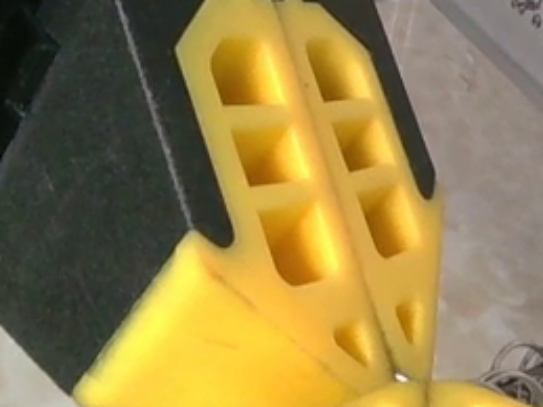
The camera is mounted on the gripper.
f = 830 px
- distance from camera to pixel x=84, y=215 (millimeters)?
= 110
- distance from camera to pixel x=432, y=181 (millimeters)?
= 131
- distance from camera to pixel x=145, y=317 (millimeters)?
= 104
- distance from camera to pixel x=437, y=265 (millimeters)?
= 125
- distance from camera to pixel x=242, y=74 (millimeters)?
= 116
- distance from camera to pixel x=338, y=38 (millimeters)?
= 127
